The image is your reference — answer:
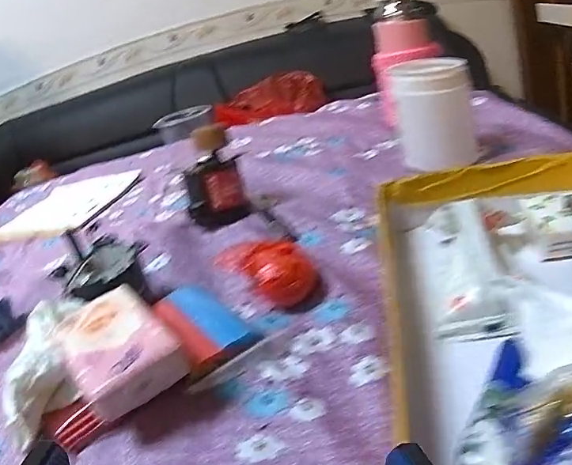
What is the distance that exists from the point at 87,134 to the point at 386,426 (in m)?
1.70

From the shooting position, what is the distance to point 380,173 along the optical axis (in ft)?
1.65

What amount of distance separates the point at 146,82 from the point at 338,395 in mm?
1609

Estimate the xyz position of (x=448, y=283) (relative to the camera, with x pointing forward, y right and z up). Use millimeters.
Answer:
(283, 99, -28)

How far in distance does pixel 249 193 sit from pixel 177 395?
301mm

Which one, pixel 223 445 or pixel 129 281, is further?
pixel 129 281

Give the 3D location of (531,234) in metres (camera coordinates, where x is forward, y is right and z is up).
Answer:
(0.303, 0.167, 0.005)

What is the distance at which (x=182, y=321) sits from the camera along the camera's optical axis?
0.978 feet

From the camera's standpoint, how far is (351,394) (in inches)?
9.40

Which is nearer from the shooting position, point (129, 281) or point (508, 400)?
point (508, 400)

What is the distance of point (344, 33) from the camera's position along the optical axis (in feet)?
5.13

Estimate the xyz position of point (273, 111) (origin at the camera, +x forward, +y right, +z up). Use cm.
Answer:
(135.8, -3.0, 34.4)

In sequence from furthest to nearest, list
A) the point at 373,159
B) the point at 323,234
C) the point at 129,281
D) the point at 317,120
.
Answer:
the point at 317,120 > the point at 373,159 > the point at 323,234 > the point at 129,281

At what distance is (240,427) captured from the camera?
232mm

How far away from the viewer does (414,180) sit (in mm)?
368

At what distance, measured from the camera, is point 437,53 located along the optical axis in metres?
0.58

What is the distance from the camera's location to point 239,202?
457 mm

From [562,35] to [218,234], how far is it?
1383mm

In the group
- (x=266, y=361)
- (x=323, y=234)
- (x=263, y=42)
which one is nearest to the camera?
(x=266, y=361)

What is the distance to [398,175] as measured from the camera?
0.49 meters

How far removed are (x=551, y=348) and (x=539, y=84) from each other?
1.69m

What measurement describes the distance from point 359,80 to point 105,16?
3.300 ft

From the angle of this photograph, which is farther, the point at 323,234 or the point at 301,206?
the point at 301,206
